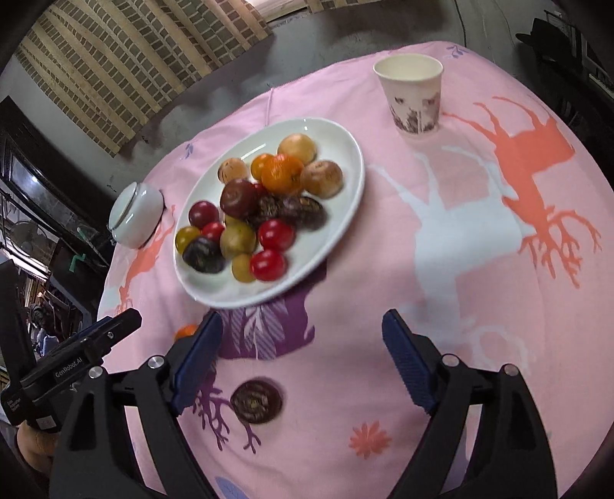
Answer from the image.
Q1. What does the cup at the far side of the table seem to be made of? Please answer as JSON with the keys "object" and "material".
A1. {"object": "cup", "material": "paper"}

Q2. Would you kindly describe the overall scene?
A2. A table covered with a patterned pink cloth holds a white plate of assorted fruit, a cup and a pale rounded container. A dark, round item and a small orange one lie on the cloth away from the plate. Black gripper fingers reach in from the bottom of the view, and a patterned curtain or blind hangs in the background.

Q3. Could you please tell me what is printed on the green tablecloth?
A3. The tablecloth is pink, with antlered animal prints.

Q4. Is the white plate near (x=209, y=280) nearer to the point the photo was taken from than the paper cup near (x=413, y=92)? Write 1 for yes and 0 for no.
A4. 0

